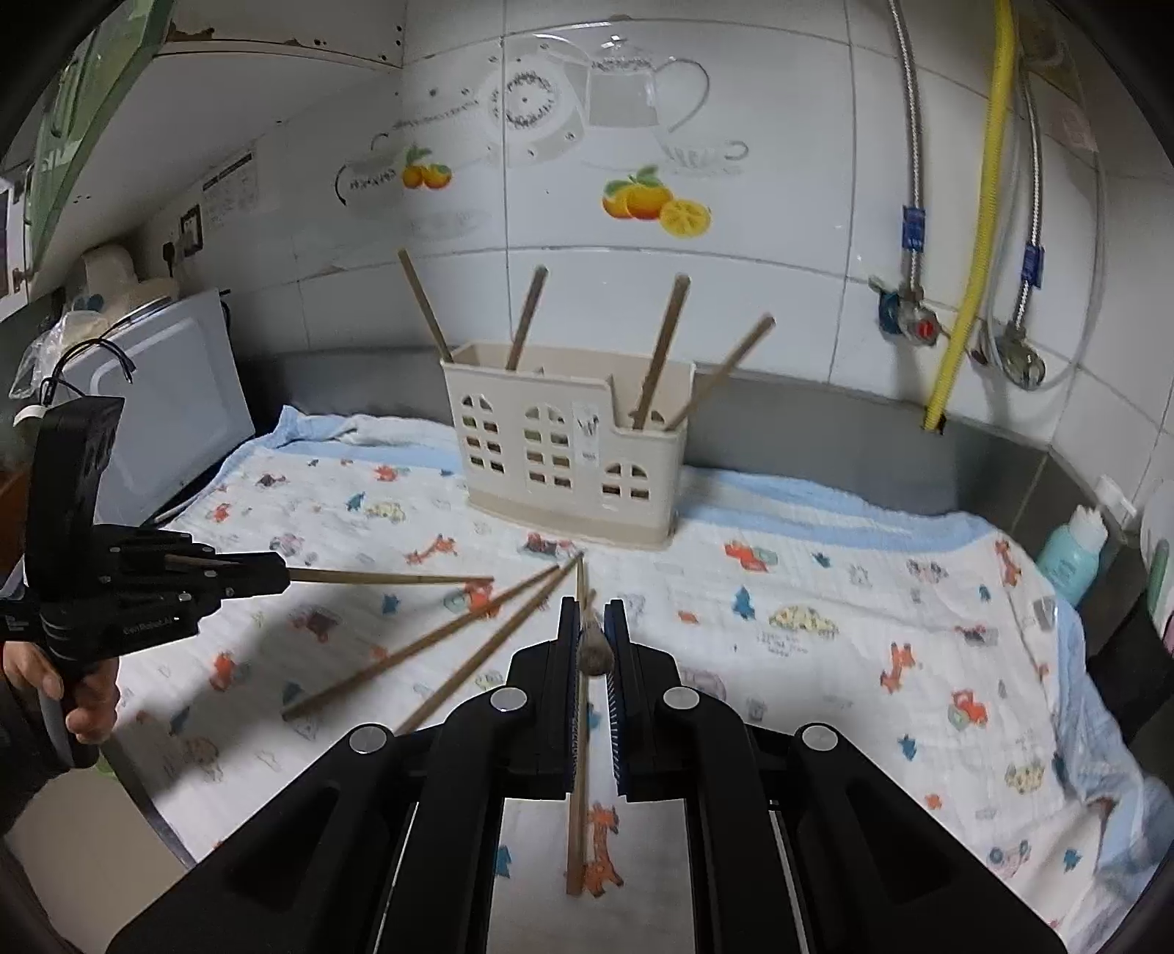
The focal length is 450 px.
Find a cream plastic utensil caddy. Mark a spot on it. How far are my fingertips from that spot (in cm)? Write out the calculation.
Where the fingertips would meet: at (589, 623), depth ≈ 12.9 cm
Cream plastic utensil caddy: at (548, 452), depth ≈ 34.3 cm
Ahead = object depth − fingertip depth = 34.3 − 12.9 = 21.4 cm
Right of the fingertips ≈ -3.0 cm
Down from the fingertips ≈ -7.2 cm
Total distance = √(ahead² + right² + down²) = √(21.4² + (-3.0)² + (-7.2)²) = 22.8 cm
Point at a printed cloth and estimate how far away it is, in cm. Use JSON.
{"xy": [797, 601], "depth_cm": 31.4}
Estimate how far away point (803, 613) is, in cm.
30.4
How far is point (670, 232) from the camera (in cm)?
35.6
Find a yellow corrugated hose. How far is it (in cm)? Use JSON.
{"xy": [943, 395], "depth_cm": 33.6}
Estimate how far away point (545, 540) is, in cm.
37.7
